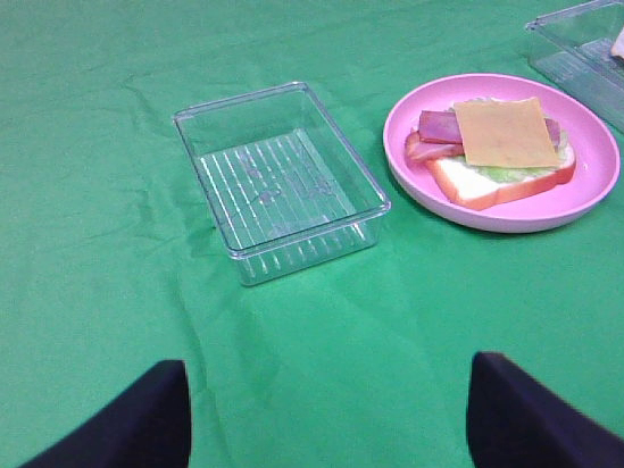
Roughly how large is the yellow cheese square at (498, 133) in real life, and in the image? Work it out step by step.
Actual size ≈ 7.9 cm
Edge pixels: (462, 135), (548, 132)
Size in the image = √((548 − 462)² + (135 − 132)²) = 86 px
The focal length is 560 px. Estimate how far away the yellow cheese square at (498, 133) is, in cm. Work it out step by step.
Distance from the camera = focal length × actual size ÷ size in the image = 560 × 7.9 ÷ 86 = 51.4 cm
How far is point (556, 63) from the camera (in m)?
0.623
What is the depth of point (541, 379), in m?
0.395
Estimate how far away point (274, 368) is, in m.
0.400
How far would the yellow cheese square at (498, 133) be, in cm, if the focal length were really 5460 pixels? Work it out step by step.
Distance from the camera = focal length × actual size ÷ size in the image = 5460 × 7.9 ÷ 86 = 501.6 cm
